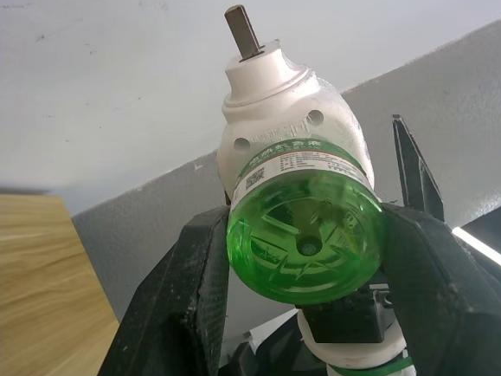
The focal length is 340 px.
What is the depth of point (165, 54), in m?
0.272
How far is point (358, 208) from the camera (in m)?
0.084
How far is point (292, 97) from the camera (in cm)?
10.5
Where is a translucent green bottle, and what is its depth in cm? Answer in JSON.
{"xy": [306, 231], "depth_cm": 8.9}
